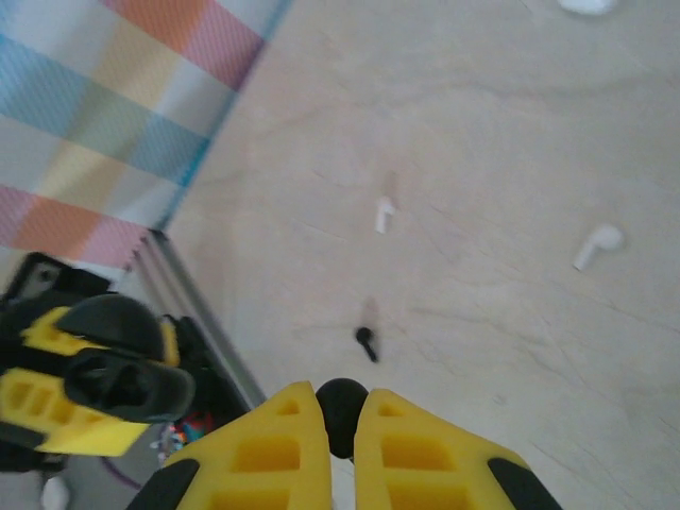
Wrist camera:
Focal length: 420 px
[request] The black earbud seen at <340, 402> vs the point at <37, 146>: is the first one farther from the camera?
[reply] No
